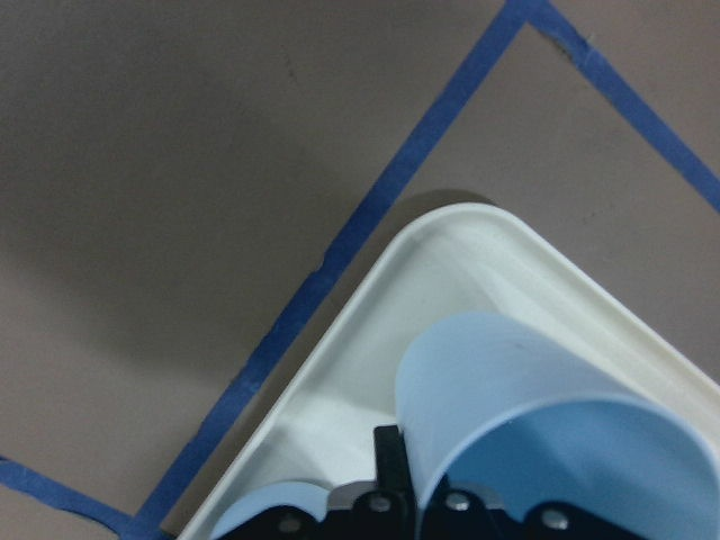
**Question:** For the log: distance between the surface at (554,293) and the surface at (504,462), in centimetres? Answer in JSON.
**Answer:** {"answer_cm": 7.0}

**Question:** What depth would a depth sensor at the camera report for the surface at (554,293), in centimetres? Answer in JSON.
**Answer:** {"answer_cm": 20.8}

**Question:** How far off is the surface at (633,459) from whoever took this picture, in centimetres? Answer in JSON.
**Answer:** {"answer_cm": 14.3}

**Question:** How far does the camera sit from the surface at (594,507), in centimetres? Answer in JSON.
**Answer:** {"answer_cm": 15.2}

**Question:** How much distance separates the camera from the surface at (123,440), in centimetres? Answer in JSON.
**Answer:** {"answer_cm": 18.8}

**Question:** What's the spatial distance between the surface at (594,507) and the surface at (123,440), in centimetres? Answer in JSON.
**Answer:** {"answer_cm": 15.8}

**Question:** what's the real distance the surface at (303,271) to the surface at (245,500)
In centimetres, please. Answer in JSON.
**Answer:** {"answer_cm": 8.7}

